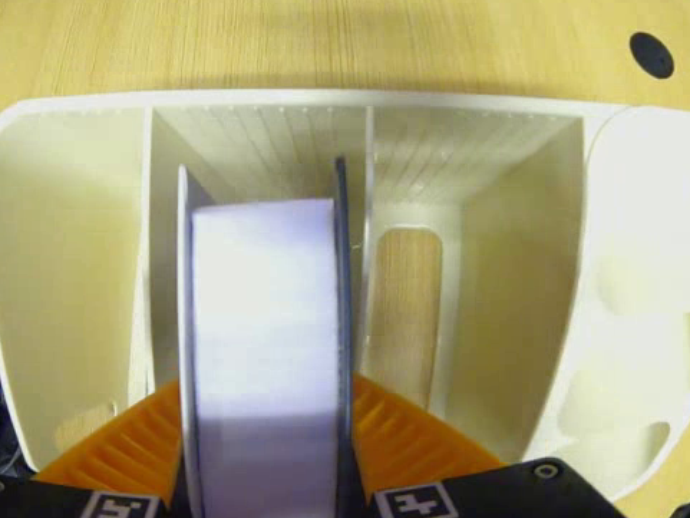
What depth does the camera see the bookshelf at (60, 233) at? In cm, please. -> Around 21.9 cm.
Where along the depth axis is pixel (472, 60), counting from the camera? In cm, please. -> That's 31.4 cm.
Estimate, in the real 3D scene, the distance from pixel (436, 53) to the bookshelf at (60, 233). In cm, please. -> About 29.8 cm.
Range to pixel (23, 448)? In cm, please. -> Around 18.8 cm.
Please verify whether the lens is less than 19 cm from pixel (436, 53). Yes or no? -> no
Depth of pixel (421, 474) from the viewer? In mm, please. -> Estimated at 95 mm.
